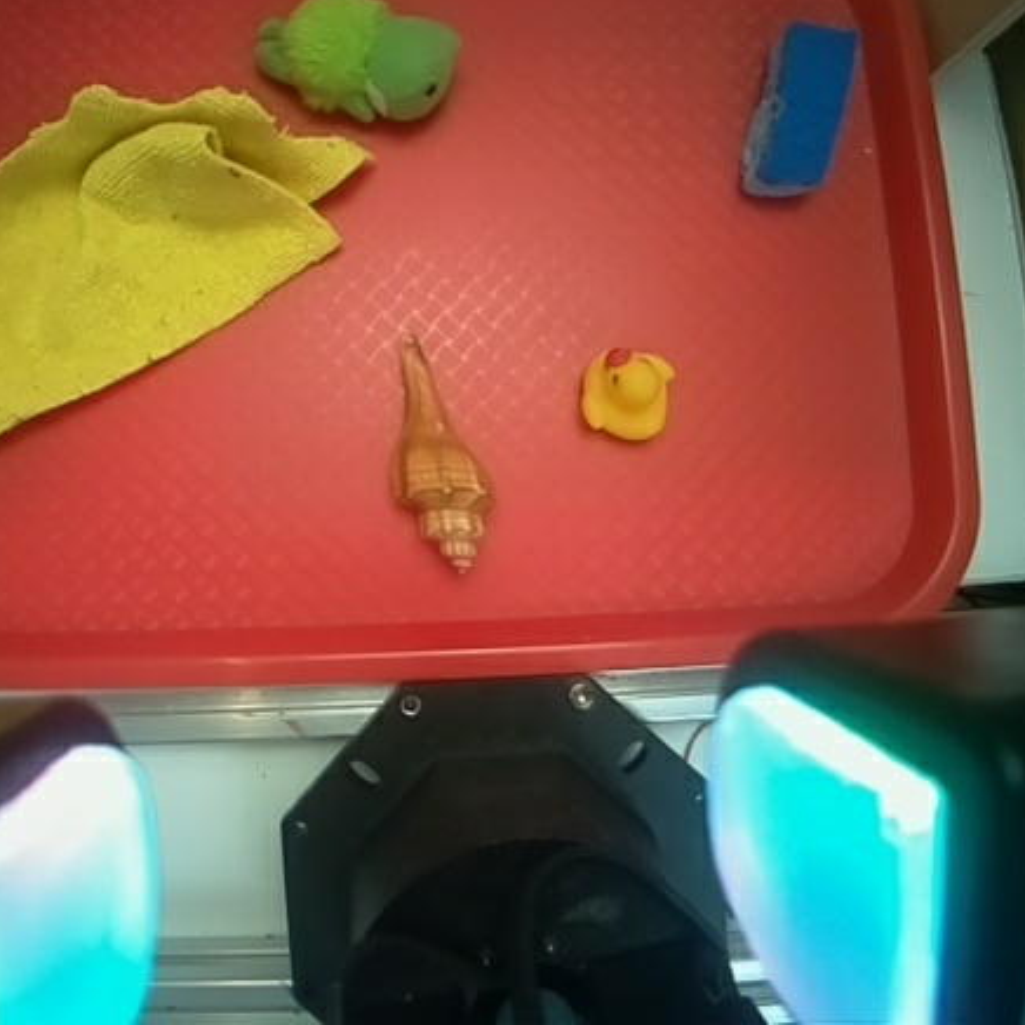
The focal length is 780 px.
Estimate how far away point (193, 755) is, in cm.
28.2
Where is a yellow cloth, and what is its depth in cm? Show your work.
Position in the image: (81, 273)
Opposite edges: (14, 149), (140, 370)
Span in the image = √((140 - 14)² + (370 - 149)²) = 254 px
Real span ≈ 8.6 cm
Depth = focal length · real span / span in the image = 780 · 8.6 / 254 = 26.4 cm
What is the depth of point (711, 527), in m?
0.286
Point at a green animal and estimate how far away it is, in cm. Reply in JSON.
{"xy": [353, 55], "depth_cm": 26.9}
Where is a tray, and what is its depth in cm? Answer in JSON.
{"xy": [431, 600], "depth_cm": 28.2}
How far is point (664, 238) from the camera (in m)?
0.292
